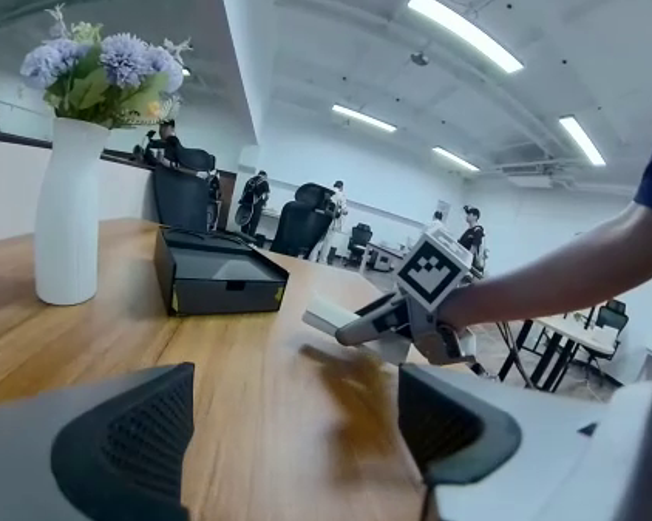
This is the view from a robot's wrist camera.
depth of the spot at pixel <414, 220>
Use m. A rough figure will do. about 5.44m
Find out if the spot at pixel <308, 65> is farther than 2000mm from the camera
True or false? true
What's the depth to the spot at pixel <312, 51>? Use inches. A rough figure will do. about 112in
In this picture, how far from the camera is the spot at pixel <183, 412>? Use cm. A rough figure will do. about 6cm
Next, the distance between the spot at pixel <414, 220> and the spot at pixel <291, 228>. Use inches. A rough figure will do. about 183in
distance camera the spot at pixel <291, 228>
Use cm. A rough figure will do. about 151cm
